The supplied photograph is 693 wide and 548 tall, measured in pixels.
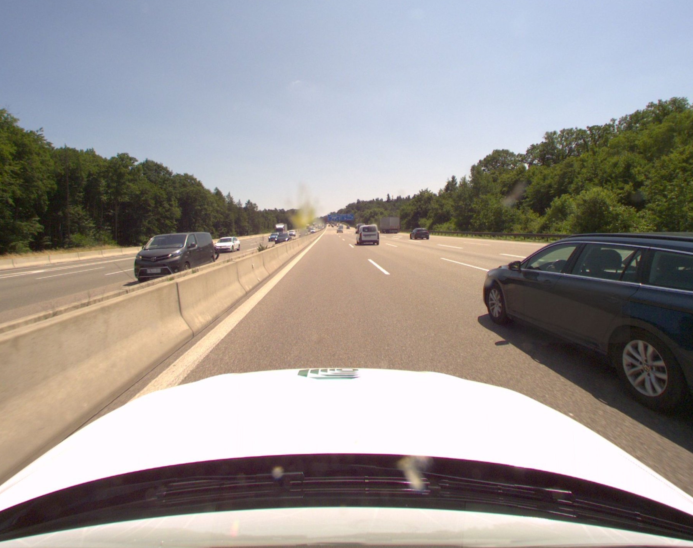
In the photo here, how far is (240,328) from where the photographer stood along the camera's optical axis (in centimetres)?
586

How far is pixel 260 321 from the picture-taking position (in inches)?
248

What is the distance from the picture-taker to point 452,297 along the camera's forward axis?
8409 mm

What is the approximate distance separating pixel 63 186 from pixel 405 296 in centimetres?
9184

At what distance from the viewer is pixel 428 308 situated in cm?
726

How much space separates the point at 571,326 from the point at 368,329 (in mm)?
2603

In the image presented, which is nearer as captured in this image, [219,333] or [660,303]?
[660,303]

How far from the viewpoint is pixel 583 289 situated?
408 centimetres

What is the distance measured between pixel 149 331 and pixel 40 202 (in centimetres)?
7935

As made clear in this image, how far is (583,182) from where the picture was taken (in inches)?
2096

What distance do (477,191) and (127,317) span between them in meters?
72.2

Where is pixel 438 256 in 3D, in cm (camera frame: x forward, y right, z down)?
(1908, 454, -90)

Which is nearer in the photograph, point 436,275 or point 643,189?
point 436,275

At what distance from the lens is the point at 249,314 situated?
268 inches

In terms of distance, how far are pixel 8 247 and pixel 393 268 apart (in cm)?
7071

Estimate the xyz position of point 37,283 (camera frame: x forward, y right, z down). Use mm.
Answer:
(16519, -14352, 434)

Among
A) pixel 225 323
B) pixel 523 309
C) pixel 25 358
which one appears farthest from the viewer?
pixel 225 323

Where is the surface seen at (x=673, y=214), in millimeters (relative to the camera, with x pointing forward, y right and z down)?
(29103, 24189, -4548)

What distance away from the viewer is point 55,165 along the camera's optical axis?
64332mm

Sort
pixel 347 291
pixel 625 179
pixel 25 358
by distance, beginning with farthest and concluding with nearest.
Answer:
pixel 625 179 > pixel 347 291 > pixel 25 358

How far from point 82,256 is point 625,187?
61.3 metres

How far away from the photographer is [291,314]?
269 inches

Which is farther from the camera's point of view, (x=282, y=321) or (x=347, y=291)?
(x=347, y=291)
